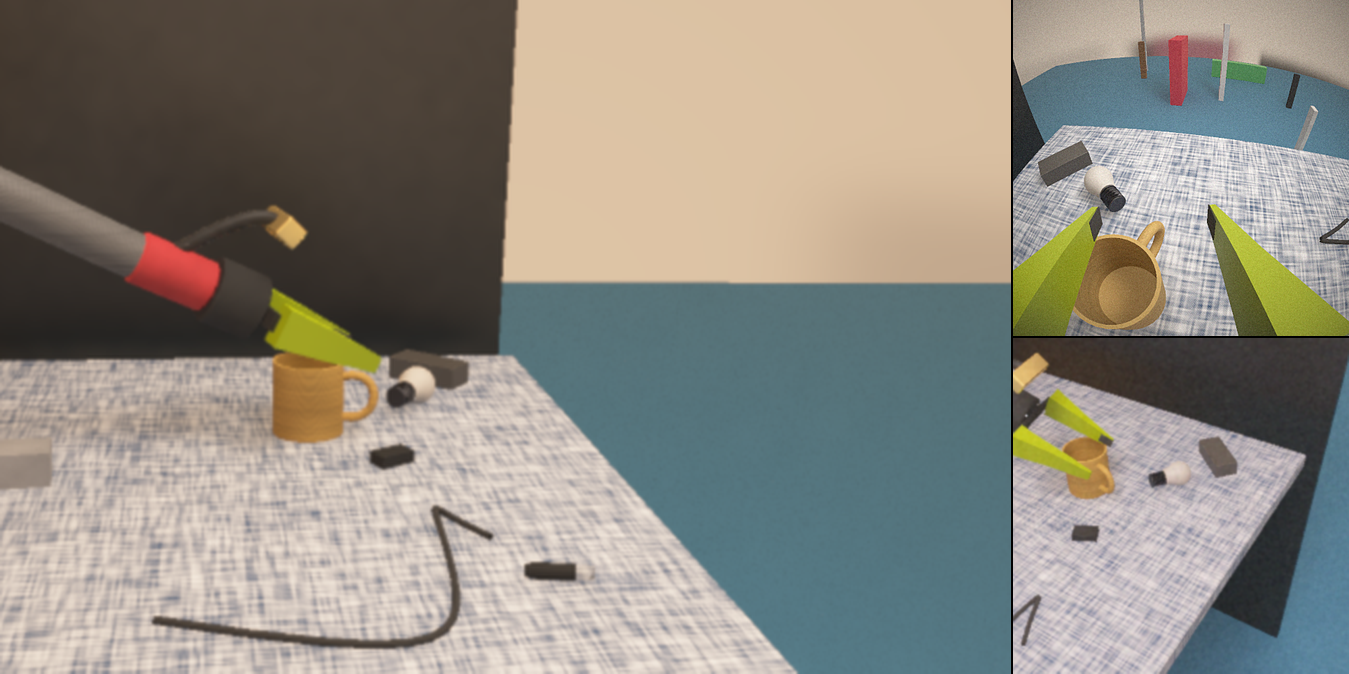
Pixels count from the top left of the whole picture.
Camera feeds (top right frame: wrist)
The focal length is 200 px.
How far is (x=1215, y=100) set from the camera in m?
2.271

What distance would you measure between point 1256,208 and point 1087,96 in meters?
2.815

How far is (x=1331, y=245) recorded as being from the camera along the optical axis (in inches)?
8.15

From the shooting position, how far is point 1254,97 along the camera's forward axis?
2.402 meters

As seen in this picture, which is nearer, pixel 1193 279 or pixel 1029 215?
pixel 1193 279

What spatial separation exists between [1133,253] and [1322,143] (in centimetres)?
220.1

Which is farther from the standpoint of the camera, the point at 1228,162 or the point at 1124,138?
the point at 1124,138

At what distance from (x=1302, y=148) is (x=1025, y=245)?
1.595 m

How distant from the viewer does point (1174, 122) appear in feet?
6.160

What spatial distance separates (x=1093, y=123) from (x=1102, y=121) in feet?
0.327

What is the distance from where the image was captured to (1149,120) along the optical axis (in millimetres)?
1907

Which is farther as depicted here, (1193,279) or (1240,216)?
(1240,216)

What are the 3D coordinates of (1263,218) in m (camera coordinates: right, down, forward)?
(0.110, 0.067, 0.245)

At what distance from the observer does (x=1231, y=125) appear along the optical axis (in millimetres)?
1863

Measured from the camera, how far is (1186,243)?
221 millimetres

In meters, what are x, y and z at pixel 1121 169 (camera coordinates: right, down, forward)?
(-0.094, 0.003, 0.308)

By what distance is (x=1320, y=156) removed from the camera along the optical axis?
0.342m

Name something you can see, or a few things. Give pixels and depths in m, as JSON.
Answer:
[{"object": "bulb", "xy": [1104, 187], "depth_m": 0.236}, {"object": "box", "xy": [1064, 163], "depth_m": 0.277}, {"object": "mug", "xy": [1123, 281], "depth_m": 0.181}]
